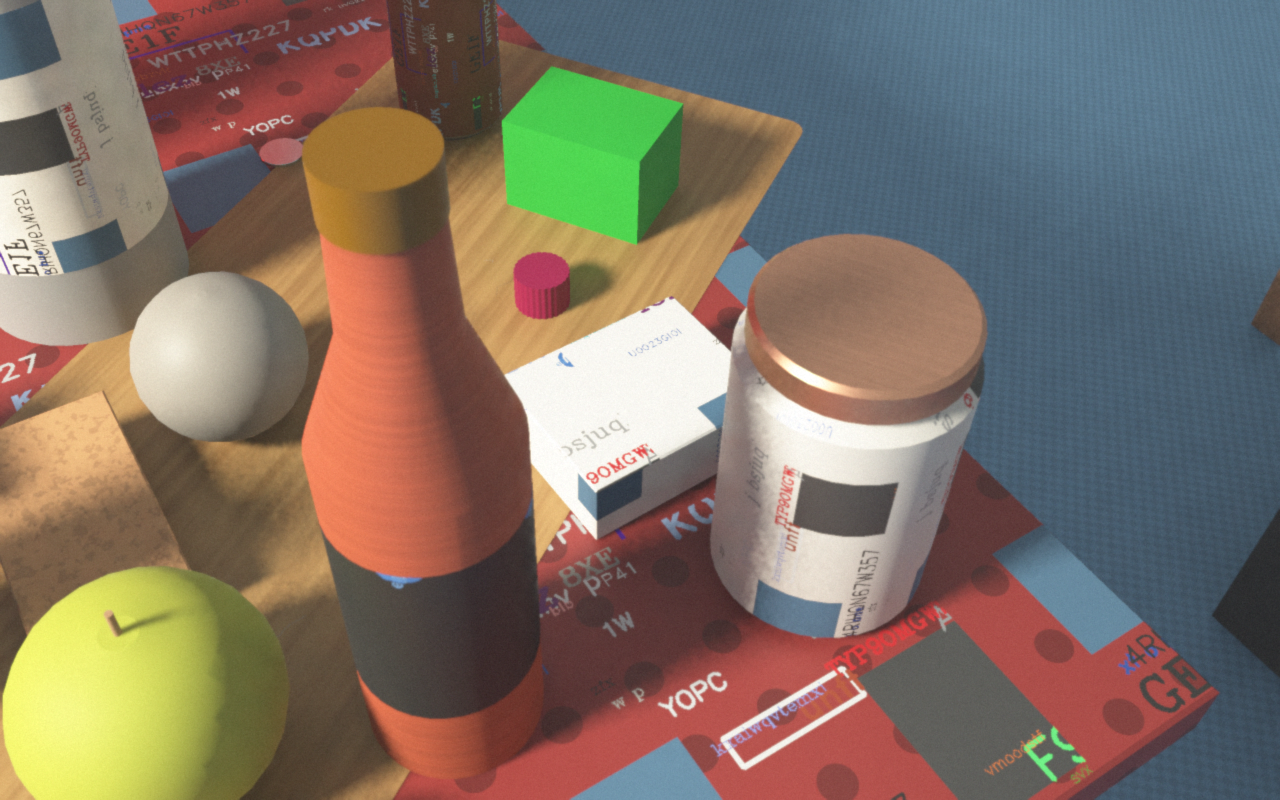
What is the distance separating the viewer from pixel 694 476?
50.6cm

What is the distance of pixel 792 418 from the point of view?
0.39 metres

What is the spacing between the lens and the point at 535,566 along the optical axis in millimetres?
384

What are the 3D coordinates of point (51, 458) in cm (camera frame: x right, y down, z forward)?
(-22.1, 2.2, 48.4)

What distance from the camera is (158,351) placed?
476 millimetres

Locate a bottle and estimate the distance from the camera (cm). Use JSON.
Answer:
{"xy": [419, 461], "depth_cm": 31.6}

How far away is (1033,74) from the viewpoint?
2055mm

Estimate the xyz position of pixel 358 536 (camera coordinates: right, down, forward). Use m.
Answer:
(-0.072, 0.035, 0.332)

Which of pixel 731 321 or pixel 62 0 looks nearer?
pixel 62 0

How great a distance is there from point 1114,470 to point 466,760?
1.24 m

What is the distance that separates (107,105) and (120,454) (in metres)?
0.14

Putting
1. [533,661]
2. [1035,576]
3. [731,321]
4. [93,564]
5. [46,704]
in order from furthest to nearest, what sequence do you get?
[731,321] > [1035,576] > [93,564] > [533,661] > [46,704]

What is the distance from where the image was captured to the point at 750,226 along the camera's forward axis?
1780mm

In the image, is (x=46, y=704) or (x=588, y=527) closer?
(x=46, y=704)

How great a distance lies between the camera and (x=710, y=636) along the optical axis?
1.527 feet

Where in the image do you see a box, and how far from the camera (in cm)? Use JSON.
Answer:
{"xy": [74, 506], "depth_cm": 46.9}

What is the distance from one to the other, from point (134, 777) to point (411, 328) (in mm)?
165

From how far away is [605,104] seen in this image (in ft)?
1.98

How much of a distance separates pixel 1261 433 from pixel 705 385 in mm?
1262
